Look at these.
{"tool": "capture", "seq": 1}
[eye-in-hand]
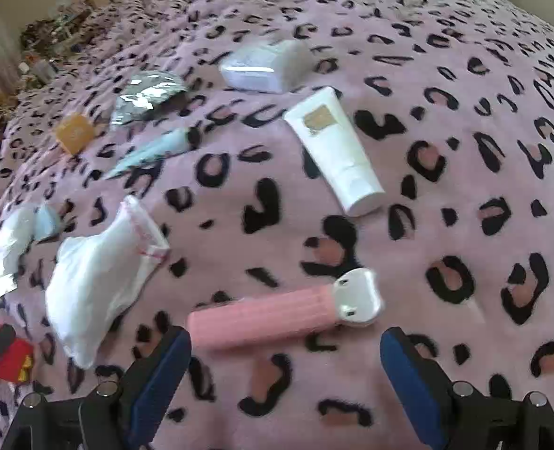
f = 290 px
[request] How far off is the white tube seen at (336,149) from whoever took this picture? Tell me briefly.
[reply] Estimated at 0.186 m.
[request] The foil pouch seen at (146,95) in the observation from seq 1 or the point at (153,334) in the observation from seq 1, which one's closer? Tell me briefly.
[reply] Should be the point at (153,334) in the observation from seq 1.
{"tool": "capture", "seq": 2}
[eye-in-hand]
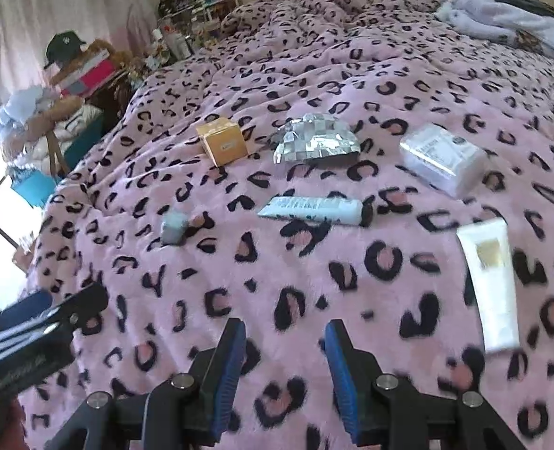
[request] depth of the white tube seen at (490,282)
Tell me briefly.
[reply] The white tube seen at (490,282) sits about 0.171 m away.
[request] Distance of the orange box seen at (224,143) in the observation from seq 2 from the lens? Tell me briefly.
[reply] Its depth is about 0.358 m.
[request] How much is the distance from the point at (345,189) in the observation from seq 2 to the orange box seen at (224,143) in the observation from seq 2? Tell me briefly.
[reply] Approximately 0.166 m.
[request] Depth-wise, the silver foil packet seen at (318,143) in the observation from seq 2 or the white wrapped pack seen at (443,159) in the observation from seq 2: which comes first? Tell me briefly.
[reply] The white wrapped pack is in front.
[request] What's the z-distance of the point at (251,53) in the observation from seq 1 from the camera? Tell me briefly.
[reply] Approximately 0.263 m.
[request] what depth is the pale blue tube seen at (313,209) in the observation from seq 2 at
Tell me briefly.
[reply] Its depth is about 0.274 m.
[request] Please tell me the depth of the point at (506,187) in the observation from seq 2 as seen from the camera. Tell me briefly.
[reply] Looks like 0.233 m.
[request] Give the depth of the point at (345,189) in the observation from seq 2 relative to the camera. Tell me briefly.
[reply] It's roughly 0.296 m from the lens.
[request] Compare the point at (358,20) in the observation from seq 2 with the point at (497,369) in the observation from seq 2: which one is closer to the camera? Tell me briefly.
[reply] Pretty sure it's the point at (497,369) in the observation from seq 2.
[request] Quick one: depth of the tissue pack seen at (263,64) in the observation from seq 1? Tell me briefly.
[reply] Its depth is about 0.245 m.
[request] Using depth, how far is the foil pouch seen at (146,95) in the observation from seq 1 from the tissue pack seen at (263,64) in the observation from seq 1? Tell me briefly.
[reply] Roughly 0.144 m.
